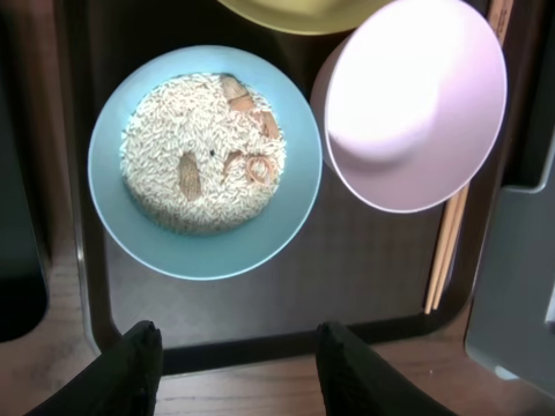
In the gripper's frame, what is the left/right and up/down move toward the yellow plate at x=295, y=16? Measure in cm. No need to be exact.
right 4 centimeters; up 8 centimeters
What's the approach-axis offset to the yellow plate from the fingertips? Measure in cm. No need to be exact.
18 centimeters
